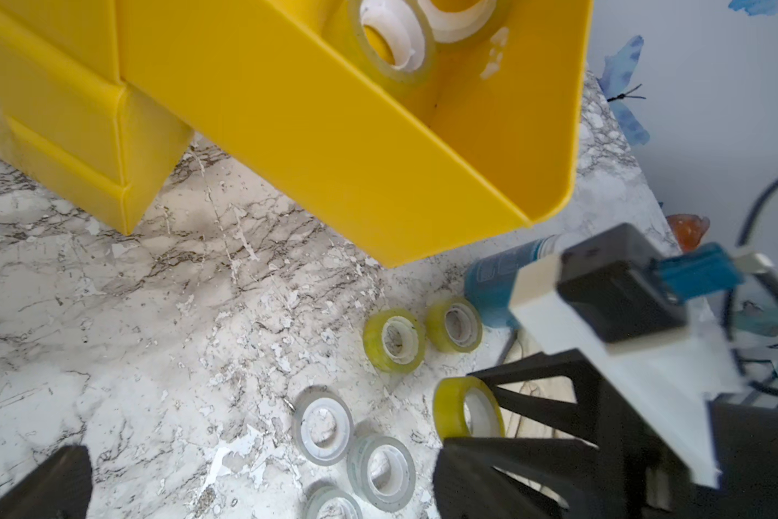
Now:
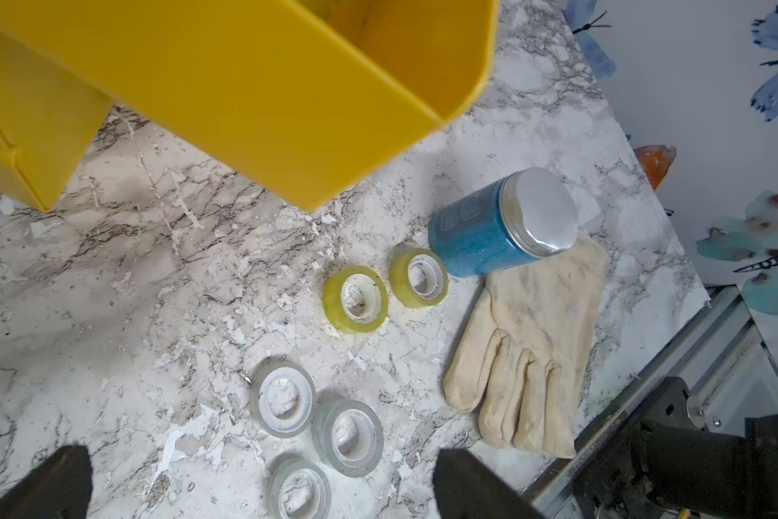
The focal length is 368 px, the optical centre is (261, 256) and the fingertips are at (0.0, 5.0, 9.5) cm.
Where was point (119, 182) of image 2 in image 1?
[189, 213]
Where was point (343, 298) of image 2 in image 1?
[382, 338]
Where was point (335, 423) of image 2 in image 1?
[371, 456]
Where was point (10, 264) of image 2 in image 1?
[92, 279]
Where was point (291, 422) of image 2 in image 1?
[329, 451]
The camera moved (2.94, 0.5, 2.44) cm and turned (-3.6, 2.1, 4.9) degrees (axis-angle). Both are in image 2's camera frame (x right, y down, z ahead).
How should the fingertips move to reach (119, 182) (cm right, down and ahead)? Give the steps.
Match in image 1: (189, 213)
Lens distortion: small
With the camera's turn undone = (189, 213) rotated by (3.6, -2.1, -4.9) degrees = (170, 196)
Shift in x = 170 - 119 = 51 px
Pixels from centre = 170 - 261 = -91 px
Depth = (focal length * move right - pixels from centre * move ahead) / shift = (368 * 2.94 - (-91) * 2.44) / 51 = (1081.92 - (-222.04)) / 51 = 1303.96 / 51 = 25.6 cm
Right of the camera ≈ -9.8 cm
Down from the camera ≈ -4.8 cm
Offset = (right, down, depth) - fingertips = (-9.8, -4.8, 25.6) - (0.0, 5.0, 9.5) = (-9.8, -9.8, 16.1) cm
Would the fingertips close on that exact spot? no
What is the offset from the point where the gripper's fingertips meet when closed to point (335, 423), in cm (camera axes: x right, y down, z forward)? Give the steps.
Match in image 1: (371, 456)
Lens distortion: small
With the camera's turn undone = (371, 456) rotated by (3.6, -2.1, -4.9) degrees = (368, 416)
Shift in x = 368 - 335 = 33 px
Pixels from centre = 368 - 261 = 107 px
Depth = (focal length * move right - pixels from centre * move ahead) / shift = (368 * 2.94 - 107 * 2.44) / 33 = (1081.92 - 261.08) / 33 = 820.84 / 33 = 24.9 cm
Right of the camera ≈ 5.0 cm
Down from the camera ≈ 10.5 cm
Offset = (right, down, depth) - fingertips = (5.0, 10.5, 24.9) - (0.0, 5.0, 9.5) = (5.0, 5.5, 15.4) cm
Would the fingertips close on that exact spot? no
